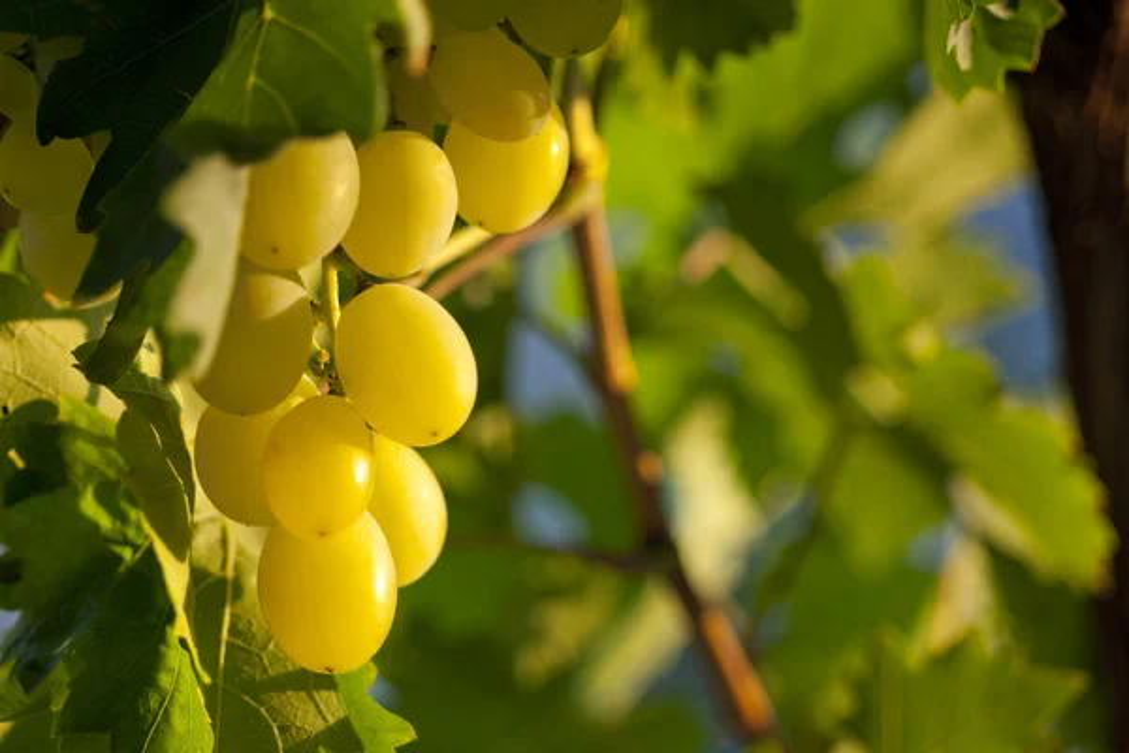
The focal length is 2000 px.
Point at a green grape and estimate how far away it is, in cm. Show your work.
Position in the image: (405, 364)
Endpoints: (365, 290), (446, 437)
Size in the image = √((446 - 365)² + (437 - 290)²) = 168 px
Actual size ≈ 2.4 cm
Depth = focal length · actual size / size in the image = 2000 · 2.4 / 168 = 28.6 cm
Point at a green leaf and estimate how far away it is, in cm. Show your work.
Position in the image: (1013, 471)
Endpoints: (926, 364), (1103, 580)
Size in the image = √((1103 - 926)² + (580 - 364)²) = 279 px
Actual size ≈ 7.8 cm
Depth = focal length · actual size / size in the image = 2000 · 7.8 / 279 = 55.9 cm
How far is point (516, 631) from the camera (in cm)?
69.3
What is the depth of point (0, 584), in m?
0.307
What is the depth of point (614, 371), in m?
0.507
